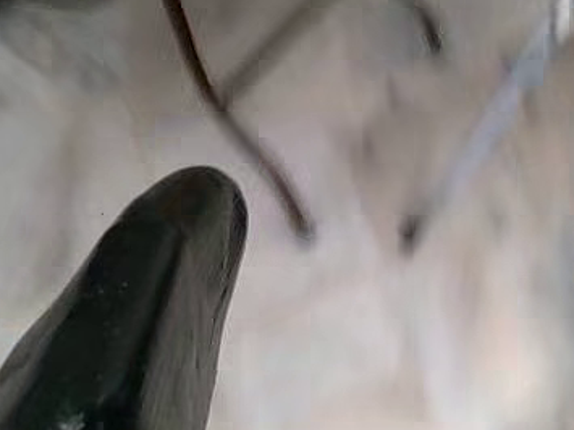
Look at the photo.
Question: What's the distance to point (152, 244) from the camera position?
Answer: 7.1 cm

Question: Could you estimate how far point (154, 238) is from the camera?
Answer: 7.2 cm

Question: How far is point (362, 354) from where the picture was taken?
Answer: 86.1 cm

